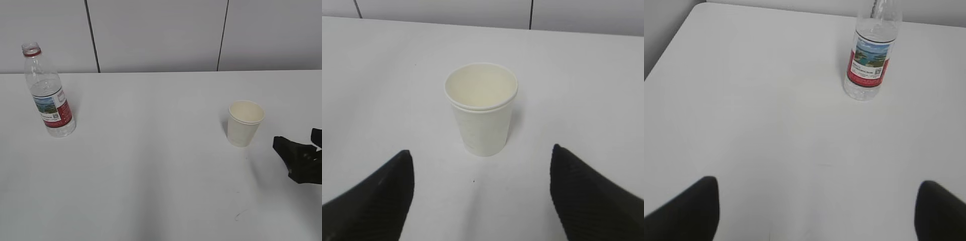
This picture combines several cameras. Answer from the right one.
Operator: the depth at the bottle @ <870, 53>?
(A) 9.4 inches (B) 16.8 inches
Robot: B
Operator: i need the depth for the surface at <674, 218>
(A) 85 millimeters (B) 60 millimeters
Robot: A
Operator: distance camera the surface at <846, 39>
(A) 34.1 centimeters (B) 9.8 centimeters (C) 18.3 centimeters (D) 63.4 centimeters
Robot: D
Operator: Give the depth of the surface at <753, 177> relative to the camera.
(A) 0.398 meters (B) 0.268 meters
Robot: A
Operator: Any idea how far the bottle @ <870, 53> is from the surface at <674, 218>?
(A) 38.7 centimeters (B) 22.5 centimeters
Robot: A
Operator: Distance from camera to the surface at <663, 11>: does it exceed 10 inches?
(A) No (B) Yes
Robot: B
